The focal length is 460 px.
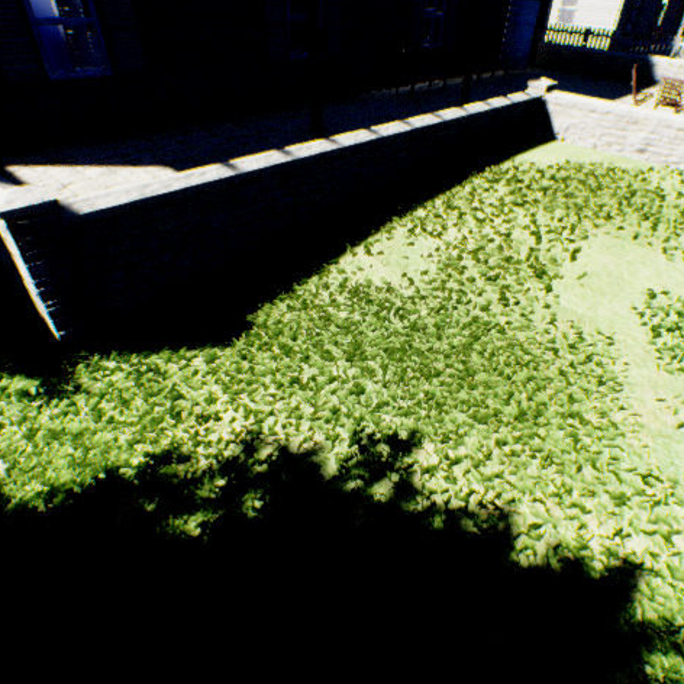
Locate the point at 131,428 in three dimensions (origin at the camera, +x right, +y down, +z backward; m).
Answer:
(-1.86, 0.77, -4.41)

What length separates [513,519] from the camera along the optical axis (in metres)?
3.49

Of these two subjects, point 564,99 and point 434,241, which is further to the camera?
point 564,99

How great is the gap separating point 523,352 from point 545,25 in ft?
62.5

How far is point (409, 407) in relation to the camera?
14.0ft

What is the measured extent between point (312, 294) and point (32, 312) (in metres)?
3.14

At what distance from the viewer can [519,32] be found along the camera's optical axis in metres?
16.1

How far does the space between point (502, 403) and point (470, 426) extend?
0.44 metres

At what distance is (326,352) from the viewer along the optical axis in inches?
192

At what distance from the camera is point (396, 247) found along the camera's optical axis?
6.31 m

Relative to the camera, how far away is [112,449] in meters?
4.27

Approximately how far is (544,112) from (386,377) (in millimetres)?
8540

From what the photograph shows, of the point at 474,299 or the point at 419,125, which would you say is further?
the point at 419,125

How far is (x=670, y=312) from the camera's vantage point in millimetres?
4999

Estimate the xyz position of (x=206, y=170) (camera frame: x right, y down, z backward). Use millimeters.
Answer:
(-1459, -1900, -5241)

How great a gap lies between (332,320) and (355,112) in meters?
7.81

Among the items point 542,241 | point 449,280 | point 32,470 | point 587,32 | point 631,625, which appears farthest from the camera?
point 587,32

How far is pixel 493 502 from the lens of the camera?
3.57 meters

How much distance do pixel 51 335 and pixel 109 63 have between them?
5838mm

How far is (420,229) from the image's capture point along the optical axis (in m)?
6.55

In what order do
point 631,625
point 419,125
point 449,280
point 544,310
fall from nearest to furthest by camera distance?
1. point 631,625
2. point 544,310
3. point 449,280
4. point 419,125

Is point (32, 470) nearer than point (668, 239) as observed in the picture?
Yes

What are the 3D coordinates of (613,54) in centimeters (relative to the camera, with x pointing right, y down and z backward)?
(1018, -1072, -1610)
